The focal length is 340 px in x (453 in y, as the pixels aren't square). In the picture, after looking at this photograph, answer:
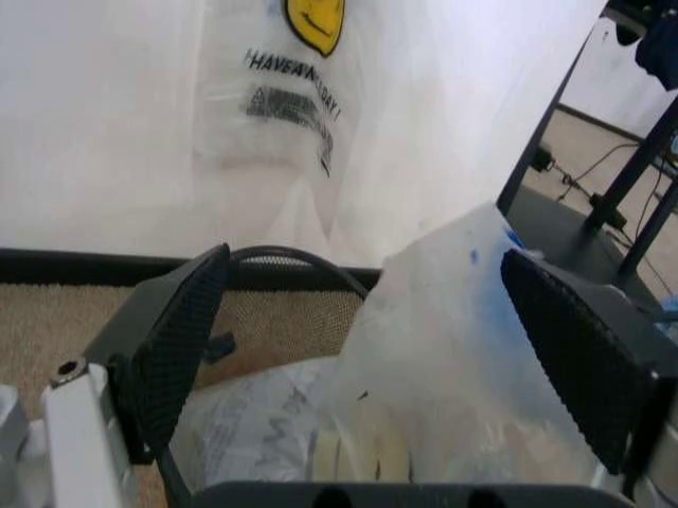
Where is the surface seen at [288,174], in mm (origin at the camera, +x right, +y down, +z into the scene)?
(-80, -104, 572)

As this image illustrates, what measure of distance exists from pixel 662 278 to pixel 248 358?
6.040ft

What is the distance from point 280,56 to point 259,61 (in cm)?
3.0

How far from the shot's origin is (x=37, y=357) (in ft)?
1.547

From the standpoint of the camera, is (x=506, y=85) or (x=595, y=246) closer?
(x=506, y=85)

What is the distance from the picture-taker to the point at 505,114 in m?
0.660

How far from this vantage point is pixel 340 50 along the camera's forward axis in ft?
1.622

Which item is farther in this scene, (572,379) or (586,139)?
(586,139)

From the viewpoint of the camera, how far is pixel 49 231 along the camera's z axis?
0.493m

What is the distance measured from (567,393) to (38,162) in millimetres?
583

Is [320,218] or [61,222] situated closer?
[61,222]

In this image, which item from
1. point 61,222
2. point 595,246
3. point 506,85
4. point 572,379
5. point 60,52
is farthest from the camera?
point 595,246

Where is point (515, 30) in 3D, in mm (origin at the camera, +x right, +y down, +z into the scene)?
(298, -285, 571)

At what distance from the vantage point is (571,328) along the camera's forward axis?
0.091 meters

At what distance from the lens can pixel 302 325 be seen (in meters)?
0.671

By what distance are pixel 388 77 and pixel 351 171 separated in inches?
5.28

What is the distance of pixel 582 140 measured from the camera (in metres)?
2.561

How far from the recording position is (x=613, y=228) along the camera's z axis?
160.7 cm

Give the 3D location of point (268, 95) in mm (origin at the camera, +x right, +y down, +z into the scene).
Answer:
(-97, -172, 487)

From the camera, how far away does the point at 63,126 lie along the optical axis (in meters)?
0.430

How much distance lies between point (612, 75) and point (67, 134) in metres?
3.779

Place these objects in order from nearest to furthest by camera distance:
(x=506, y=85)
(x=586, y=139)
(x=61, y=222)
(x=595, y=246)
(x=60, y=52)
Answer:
(x=60, y=52) < (x=61, y=222) < (x=506, y=85) < (x=595, y=246) < (x=586, y=139)

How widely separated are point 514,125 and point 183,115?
0.605 m
